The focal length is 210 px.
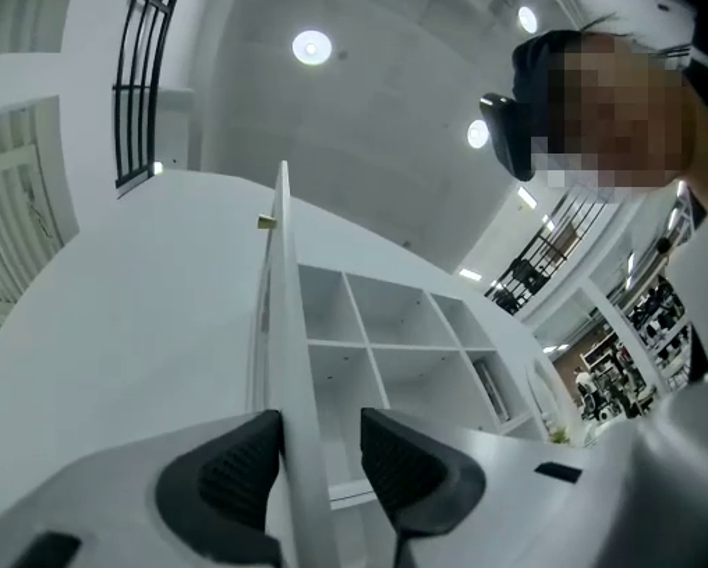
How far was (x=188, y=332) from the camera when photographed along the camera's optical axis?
575 millimetres

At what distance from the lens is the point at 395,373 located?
0.72m

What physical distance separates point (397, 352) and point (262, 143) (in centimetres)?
421.3

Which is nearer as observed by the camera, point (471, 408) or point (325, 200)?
point (471, 408)

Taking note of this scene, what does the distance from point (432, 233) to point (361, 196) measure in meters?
2.07

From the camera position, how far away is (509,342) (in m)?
1.62

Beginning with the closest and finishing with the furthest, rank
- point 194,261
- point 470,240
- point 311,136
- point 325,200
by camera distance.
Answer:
point 194,261
point 311,136
point 325,200
point 470,240

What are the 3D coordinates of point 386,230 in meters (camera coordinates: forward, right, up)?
(4.902, 0.767, 1.229)

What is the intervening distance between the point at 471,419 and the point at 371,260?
1198 mm

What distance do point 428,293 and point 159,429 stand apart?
42.97 inches

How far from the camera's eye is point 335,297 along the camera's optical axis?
0.79 metres

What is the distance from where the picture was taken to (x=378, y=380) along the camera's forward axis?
0.47 meters

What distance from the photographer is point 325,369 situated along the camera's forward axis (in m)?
0.58

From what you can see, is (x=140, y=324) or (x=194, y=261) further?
(x=194, y=261)

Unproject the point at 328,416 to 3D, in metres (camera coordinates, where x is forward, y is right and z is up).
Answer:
(0.574, -0.070, -0.411)

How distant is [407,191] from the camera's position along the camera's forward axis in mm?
4446

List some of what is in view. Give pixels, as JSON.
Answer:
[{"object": "door", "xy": [287, 371]}]

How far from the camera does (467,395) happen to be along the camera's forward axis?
0.64 m
